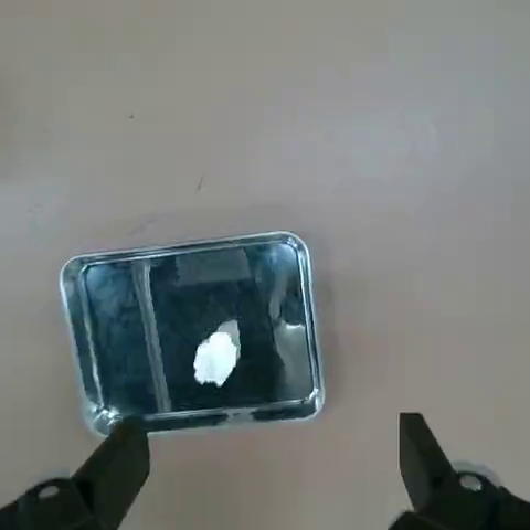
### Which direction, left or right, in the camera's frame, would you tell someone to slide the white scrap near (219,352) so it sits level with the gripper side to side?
Right

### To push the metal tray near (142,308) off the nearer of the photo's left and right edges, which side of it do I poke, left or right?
Right

